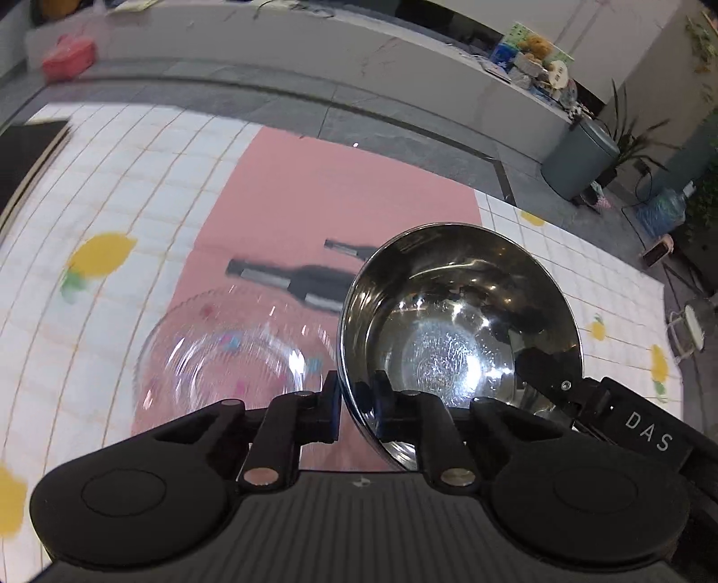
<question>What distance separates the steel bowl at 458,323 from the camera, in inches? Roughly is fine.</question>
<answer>7 inches</answer>
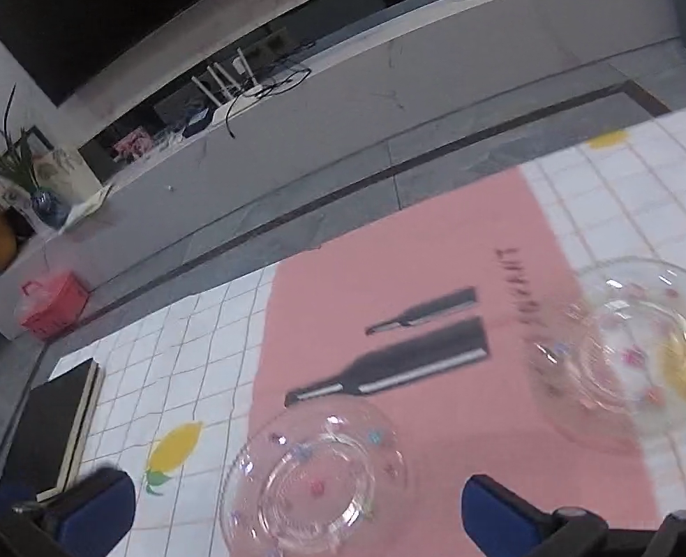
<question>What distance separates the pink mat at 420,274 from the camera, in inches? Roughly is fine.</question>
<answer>19 inches</answer>
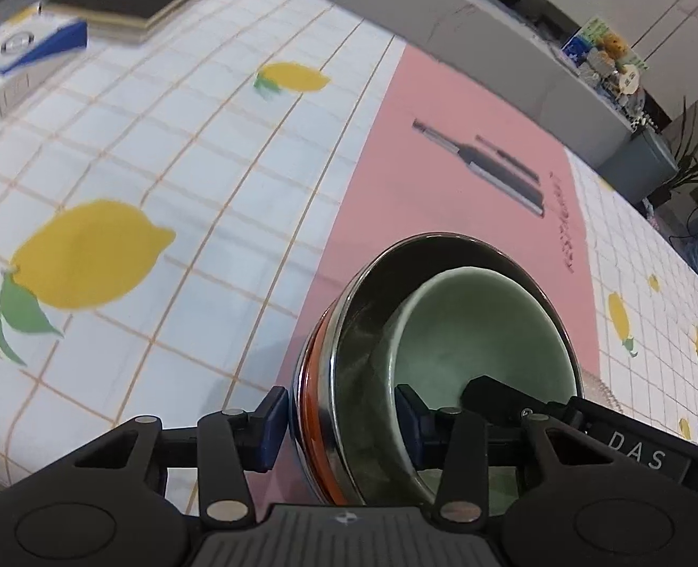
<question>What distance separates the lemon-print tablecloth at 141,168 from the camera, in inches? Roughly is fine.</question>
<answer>9 inches</answer>
